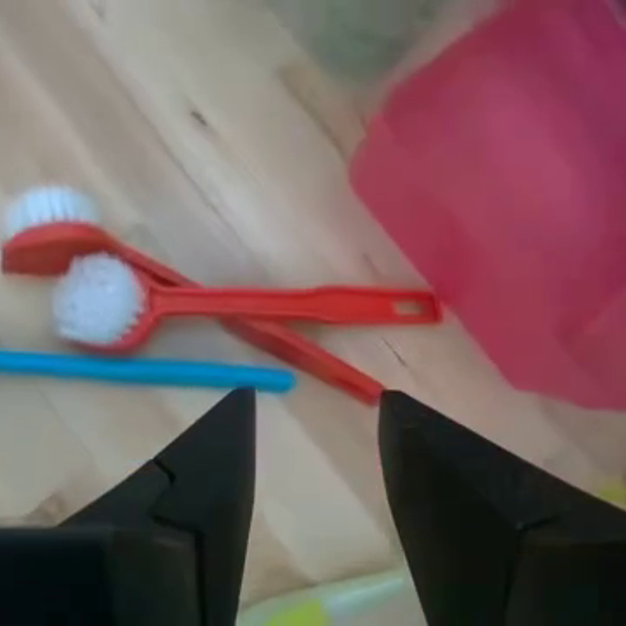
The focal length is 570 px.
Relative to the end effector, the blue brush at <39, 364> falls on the left.
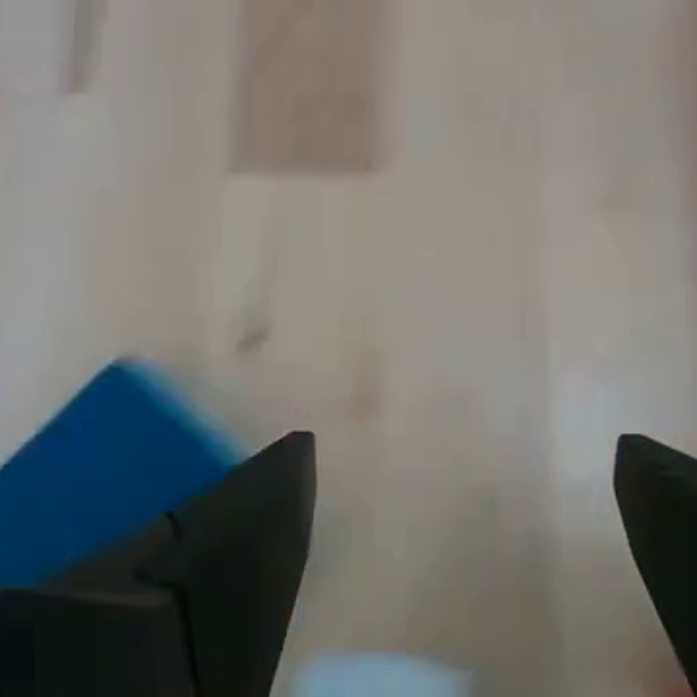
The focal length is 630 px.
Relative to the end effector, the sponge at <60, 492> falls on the left.
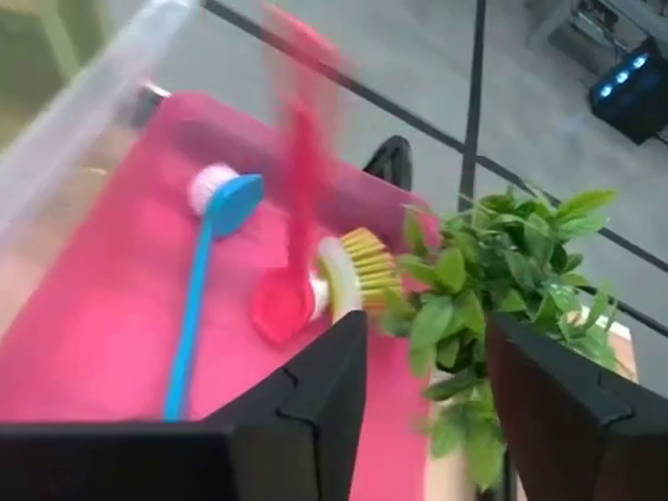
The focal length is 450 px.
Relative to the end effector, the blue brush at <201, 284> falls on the left.
